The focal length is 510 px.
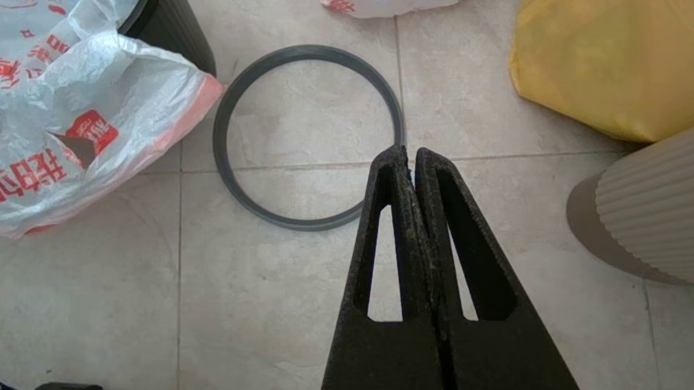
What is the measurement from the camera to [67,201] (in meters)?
0.460

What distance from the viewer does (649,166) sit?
0.473 m

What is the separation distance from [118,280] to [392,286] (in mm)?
349

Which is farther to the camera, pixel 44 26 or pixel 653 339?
pixel 653 339

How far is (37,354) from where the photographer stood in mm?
641

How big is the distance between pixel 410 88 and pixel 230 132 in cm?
25.0

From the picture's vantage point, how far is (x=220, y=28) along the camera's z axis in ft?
2.294

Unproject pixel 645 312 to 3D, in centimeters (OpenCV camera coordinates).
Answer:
(38.5, 15.1, 62.6)

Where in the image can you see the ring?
(308,136)

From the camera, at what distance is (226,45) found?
69.6cm

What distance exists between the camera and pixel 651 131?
52.5 cm

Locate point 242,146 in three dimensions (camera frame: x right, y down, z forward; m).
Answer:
(-0.137, -0.065, 0.677)

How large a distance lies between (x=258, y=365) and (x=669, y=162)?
0.508m

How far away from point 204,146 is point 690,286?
26.30 inches

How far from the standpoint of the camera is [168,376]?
0.632m

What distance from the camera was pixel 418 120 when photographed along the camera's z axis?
67.3 cm

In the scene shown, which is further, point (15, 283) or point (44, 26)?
point (15, 283)
